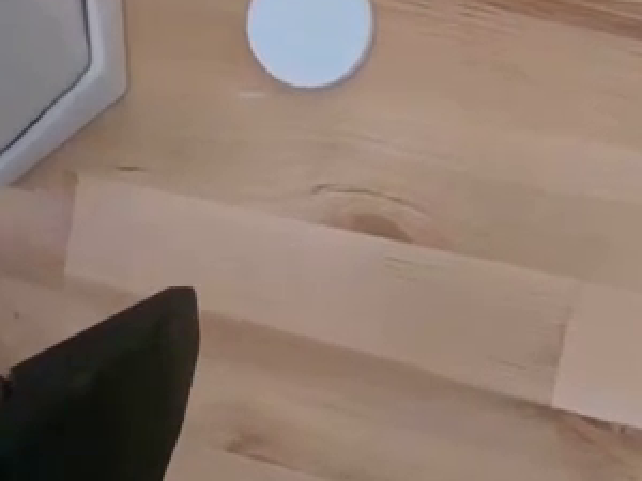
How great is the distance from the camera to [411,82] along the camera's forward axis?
24.2cm

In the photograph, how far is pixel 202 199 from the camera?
265 millimetres

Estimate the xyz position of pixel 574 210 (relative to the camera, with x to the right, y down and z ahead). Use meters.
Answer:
(0.087, -0.010, 0.233)

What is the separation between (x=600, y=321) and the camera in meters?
0.23

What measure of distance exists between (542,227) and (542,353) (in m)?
0.04

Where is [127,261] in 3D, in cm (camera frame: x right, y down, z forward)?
(-7.4, 0.8, 27.5)

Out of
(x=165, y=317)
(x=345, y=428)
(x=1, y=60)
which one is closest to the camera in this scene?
(x=165, y=317)

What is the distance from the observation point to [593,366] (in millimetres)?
237

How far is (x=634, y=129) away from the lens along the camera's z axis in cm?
22.6

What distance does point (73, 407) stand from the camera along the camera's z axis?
0.240 ft

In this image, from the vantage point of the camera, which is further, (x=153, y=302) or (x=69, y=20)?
(x=69, y=20)

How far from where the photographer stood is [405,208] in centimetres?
24.7

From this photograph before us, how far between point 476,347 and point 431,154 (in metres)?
0.07

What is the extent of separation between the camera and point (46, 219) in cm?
28.2

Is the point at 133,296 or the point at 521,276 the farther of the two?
the point at 133,296

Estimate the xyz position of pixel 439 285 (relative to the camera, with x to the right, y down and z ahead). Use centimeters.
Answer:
(4.3, 1.6, 24.7)

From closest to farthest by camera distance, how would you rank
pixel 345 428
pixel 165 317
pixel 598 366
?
pixel 165 317 < pixel 598 366 < pixel 345 428

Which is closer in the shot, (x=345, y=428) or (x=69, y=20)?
(x=69, y=20)

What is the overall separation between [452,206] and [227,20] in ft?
0.35

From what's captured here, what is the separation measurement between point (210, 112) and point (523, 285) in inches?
5.12

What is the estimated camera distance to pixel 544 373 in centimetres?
24.1

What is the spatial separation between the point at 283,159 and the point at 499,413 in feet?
0.39

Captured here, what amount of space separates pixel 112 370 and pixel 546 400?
196mm
